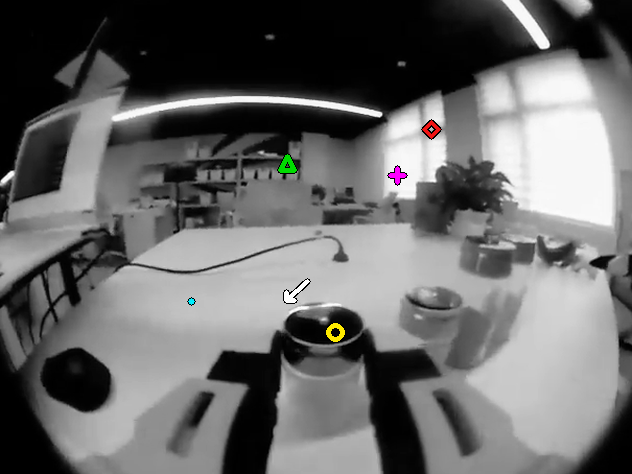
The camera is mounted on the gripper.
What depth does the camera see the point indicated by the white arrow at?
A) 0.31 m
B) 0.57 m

A

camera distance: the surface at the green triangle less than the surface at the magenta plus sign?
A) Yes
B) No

B

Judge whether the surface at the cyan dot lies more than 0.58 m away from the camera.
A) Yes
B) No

B

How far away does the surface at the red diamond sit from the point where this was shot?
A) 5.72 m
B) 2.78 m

B

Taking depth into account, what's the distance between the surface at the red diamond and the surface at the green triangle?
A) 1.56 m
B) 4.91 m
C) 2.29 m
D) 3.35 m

D

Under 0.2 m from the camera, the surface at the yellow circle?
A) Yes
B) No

A

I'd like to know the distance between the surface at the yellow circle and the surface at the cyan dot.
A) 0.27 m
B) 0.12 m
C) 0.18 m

A

